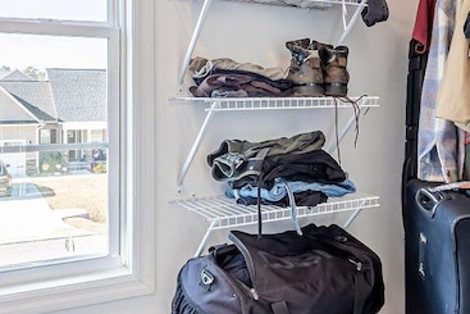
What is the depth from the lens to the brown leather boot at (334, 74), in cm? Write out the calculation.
Edge pixels: (333, 45), (334, 97)
Actual size parallel to the image plane ≈ 18.5 cm
Size in pixels = √((334 − 333)² + (97 − 45)²) = 52 px
Focal length ≈ 550 px
Distance from the camera = focal length × actual size ÷ size in pixels = 550 × 18.5 ÷ 52 = 195.7 cm
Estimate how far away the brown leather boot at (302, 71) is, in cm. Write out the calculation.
Edge pixels: (303, 38), (306, 96)
Actual size parallel to the image plane ≈ 20.3 cm
Size in pixels = √((306 − 303)² + (96 − 38)²) = 58 px
Distance from the camera = focal length × actual size ÷ size in pixels = 550 × 20.3 ÷ 58 = 192.5 cm
